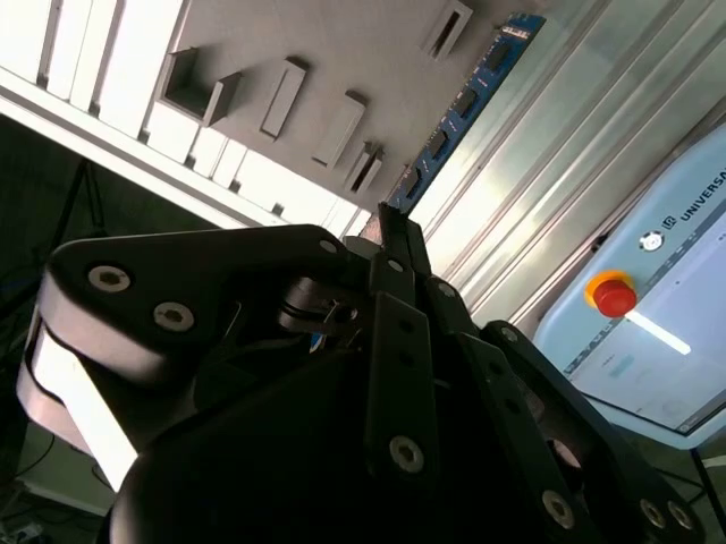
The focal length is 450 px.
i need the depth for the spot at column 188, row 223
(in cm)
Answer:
The spot at column 188, row 223 appears at a camera distance of 127.1 centimetres.
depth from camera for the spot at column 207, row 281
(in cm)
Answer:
The depth of the spot at column 207, row 281 is 8.2 centimetres.
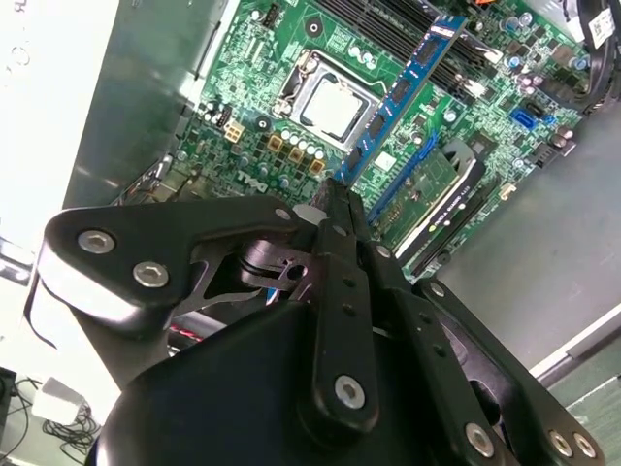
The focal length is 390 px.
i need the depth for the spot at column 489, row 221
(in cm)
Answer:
The spot at column 489, row 221 appears at a camera distance of 31.1 centimetres.
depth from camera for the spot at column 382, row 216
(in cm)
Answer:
The depth of the spot at column 382, row 216 is 29.4 centimetres.
